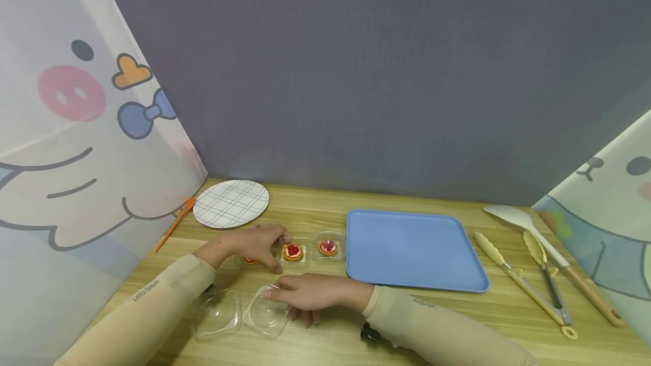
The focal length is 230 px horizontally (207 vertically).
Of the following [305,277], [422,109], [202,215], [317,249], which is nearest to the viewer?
[305,277]

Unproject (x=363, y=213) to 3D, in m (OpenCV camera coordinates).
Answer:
(0.096, 0.091, 0.621)

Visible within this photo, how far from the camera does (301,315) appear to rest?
0.427m

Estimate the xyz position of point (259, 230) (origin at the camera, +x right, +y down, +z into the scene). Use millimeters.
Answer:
(-142, 109, 475)

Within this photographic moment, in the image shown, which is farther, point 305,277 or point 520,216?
point 520,216

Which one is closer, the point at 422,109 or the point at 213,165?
the point at 422,109

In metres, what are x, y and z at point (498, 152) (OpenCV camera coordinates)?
(0.391, -0.077, 0.525)

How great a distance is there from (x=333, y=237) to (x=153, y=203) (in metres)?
0.437

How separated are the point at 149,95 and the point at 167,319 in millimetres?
464

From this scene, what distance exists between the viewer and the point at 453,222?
0.608m

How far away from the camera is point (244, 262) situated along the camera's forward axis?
0.506m

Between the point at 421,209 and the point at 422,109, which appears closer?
the point at 422,109

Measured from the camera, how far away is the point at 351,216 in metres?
0.611

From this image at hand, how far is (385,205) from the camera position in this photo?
65.2 cm

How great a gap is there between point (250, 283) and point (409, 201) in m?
0.474

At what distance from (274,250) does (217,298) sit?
0.468ft

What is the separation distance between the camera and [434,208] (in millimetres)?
654

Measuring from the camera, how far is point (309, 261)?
20.46 inches

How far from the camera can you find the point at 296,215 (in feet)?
2.008

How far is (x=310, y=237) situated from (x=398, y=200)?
286 mm

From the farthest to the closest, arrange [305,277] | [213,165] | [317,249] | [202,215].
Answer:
[213,165]
[202,215]
[317,249]
[305,277]

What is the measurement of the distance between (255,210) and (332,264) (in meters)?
0.262

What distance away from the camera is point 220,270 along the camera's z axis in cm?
49.4
